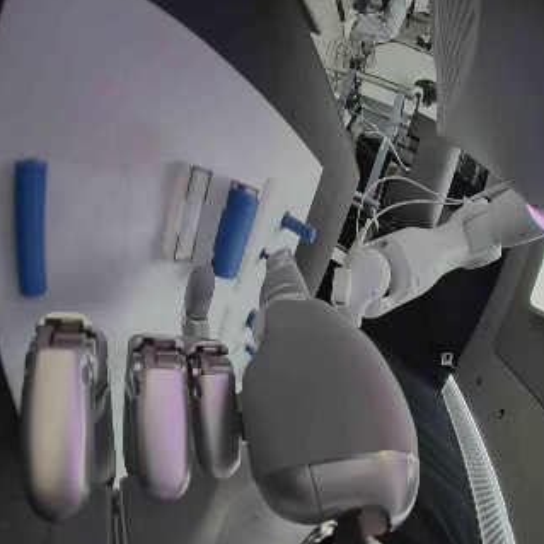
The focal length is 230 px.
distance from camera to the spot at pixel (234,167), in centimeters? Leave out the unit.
19.0
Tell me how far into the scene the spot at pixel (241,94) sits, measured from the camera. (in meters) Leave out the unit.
0.165
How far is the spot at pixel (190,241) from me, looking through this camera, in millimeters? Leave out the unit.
161
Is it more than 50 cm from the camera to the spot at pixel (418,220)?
Yep
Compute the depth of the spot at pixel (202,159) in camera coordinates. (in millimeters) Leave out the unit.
156
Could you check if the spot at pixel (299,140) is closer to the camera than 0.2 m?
Nope
